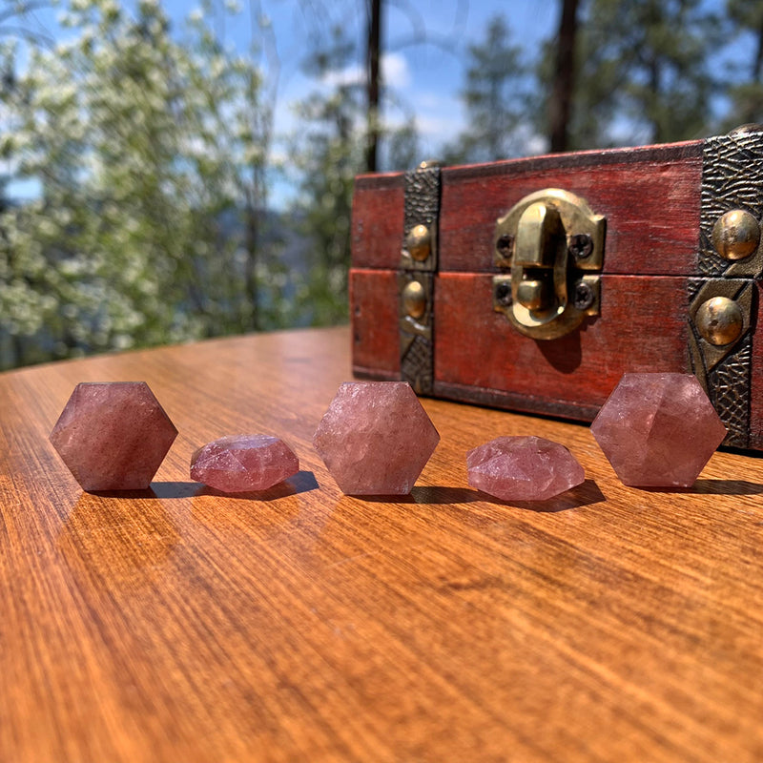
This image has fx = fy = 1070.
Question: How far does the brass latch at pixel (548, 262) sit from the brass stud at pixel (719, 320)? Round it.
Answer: 4 centimetres

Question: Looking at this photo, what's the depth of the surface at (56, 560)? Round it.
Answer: 18 centimetres

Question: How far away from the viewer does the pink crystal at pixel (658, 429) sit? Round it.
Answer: 21 centimetres

